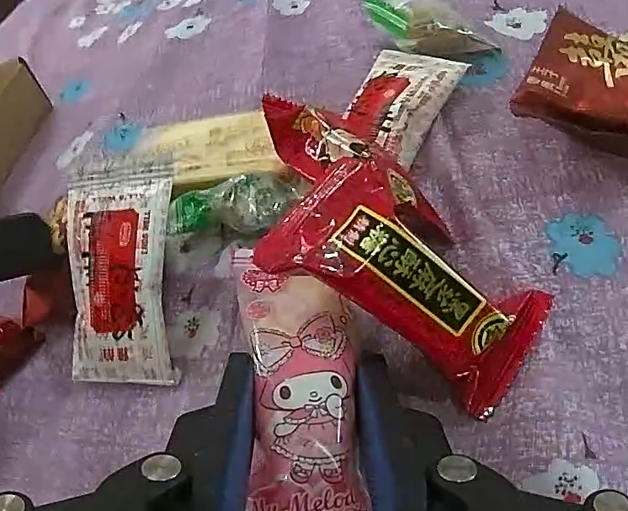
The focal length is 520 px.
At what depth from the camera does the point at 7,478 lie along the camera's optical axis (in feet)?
0.472

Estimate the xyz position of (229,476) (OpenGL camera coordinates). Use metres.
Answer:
(-0.014, -0.037, -0.080)

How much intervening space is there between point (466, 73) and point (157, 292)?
0.455 ft

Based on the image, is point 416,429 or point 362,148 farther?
point 362,148

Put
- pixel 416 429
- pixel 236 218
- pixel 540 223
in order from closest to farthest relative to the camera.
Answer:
pixel 416 429, pixel 540 223, pixel 236 218

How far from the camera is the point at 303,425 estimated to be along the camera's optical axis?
0.345 ft

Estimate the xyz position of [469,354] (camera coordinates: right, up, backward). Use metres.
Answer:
(0.035, -0.023, -0.113)

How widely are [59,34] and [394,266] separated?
0.389 m

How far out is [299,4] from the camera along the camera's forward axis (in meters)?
0.250

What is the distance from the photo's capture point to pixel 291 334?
0.384ft

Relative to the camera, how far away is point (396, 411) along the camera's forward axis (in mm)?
97

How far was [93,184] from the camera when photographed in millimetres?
159

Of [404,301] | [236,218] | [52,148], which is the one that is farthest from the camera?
[52,148]

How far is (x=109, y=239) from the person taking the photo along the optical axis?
0.499 feet

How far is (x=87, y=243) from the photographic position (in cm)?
15.2

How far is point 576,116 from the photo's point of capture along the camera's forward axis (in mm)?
131

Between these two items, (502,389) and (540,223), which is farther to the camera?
(540,223)

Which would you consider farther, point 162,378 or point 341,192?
point 162,378

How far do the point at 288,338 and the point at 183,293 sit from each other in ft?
0.210

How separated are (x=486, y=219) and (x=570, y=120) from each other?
3.9 centimetres

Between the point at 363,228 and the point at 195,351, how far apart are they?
7.1cm

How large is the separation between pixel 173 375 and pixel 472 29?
0.182 m

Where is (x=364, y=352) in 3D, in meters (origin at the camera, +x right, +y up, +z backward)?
(0.012, -0.023, -0.121)
